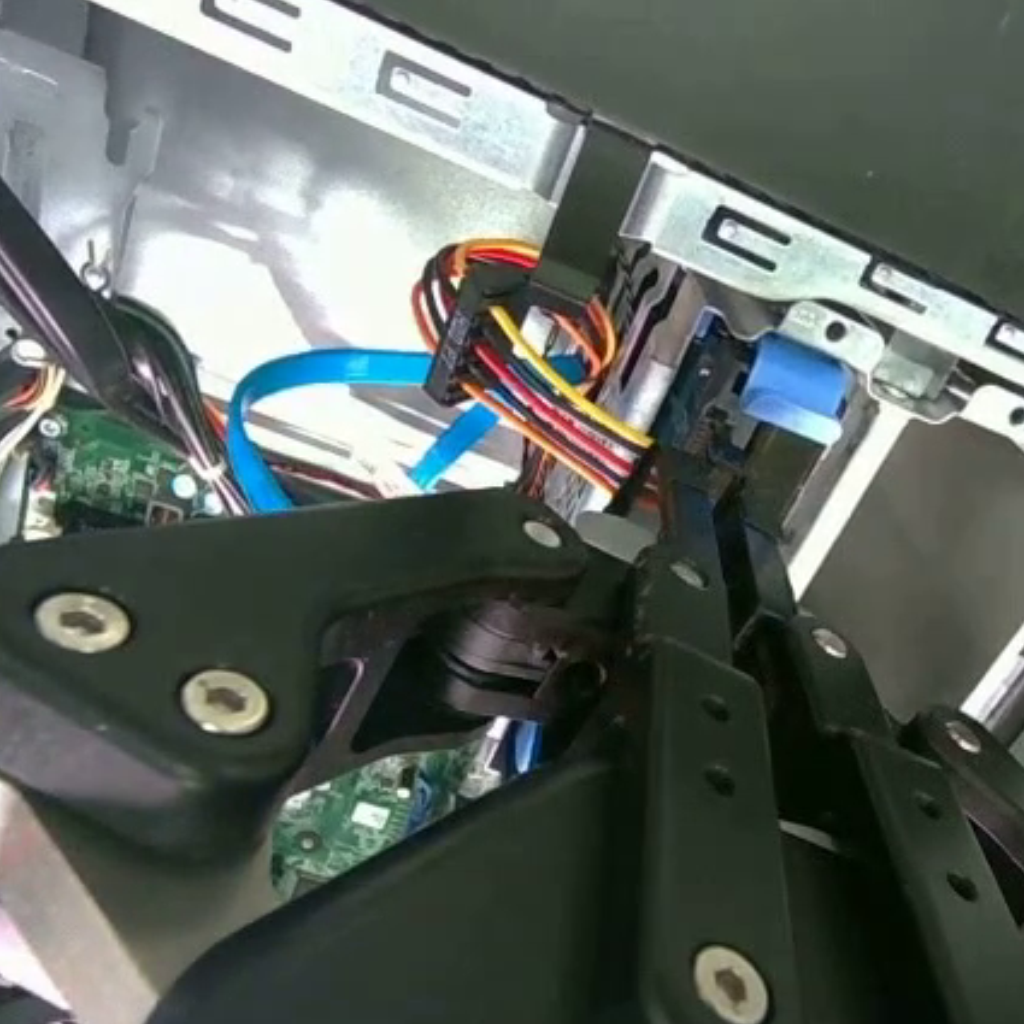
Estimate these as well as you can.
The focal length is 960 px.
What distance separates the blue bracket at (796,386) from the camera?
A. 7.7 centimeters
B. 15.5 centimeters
B
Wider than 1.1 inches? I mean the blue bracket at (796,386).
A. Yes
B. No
B
